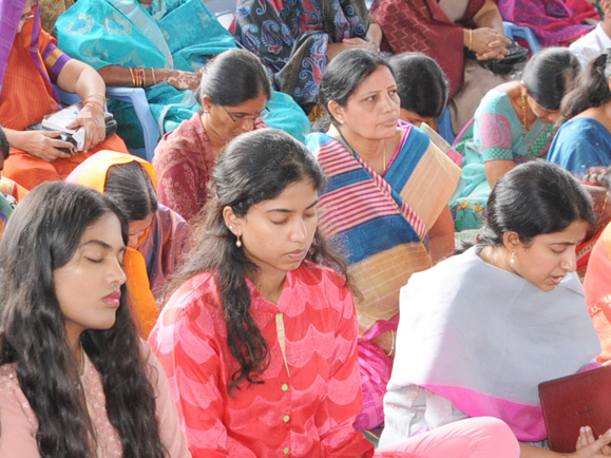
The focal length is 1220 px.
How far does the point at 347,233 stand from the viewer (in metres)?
4.15

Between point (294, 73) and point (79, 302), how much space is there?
131 inches

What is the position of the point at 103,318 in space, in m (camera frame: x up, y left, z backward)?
(-0.16, 0.37, -2.25)

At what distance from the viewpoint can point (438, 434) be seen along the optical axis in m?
2.99

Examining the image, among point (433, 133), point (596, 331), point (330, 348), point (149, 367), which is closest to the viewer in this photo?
point (149, 367)

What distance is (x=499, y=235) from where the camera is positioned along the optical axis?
3270 mm

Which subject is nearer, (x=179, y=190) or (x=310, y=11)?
(x=179, y=190)

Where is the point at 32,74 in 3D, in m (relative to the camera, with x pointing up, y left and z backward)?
(0.59, 1.05, -4.71)

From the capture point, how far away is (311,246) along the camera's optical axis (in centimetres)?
303

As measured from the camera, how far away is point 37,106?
471cm

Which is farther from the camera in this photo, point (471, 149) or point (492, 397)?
point (471, 149)

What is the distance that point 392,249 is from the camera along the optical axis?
4.17m

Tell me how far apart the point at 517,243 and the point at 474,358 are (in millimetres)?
323

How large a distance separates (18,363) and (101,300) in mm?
184

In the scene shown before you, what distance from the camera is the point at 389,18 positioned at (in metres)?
6.03

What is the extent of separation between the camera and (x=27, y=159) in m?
4.40

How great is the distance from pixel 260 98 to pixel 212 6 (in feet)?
6.17

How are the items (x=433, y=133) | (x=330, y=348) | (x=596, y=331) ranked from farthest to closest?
(x=433, y=133)
(x=596, y=331)
(x=330, y=348)

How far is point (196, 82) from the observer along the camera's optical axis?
5.06 meters

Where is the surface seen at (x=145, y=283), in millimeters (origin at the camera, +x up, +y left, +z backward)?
(-166, 489, -3761)

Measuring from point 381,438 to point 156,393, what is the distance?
1.08m

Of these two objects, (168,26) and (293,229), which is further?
(168,26)

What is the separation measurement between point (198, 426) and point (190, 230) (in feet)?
4.66
